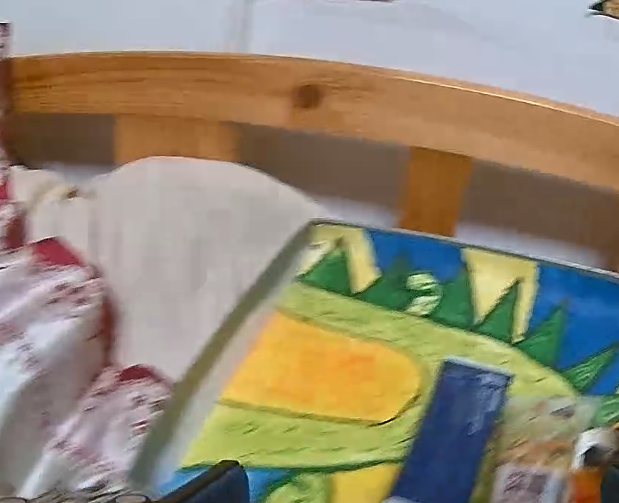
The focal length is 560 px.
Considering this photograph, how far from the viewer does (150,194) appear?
0.421m

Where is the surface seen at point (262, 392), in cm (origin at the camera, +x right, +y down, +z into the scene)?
(-3.0, 8.4, 32.9)

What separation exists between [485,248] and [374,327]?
0.102 metres

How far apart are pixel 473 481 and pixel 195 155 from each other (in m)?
0.342

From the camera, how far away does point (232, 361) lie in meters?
0.340

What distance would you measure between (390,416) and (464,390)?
1.81 inches

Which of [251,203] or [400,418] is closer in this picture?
[400,418]

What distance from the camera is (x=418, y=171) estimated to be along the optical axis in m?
0.417

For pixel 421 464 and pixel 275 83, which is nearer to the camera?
pixel 421 464

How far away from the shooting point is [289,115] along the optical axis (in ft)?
1.404

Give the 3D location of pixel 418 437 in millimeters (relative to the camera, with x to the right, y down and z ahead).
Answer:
(54, 95, 267)

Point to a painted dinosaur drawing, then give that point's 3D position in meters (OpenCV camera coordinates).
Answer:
(362, 381), at (0.032, 0.080, 0.331)

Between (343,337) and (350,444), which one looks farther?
(343,337)

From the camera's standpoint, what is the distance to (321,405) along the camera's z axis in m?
0.318

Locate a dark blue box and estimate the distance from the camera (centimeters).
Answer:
(459, 434), 26.8 centimeters

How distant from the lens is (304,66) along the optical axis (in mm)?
413

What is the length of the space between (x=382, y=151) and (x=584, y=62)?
0.192 metres

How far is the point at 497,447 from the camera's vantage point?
25.4 cm

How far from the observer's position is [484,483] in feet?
0.767
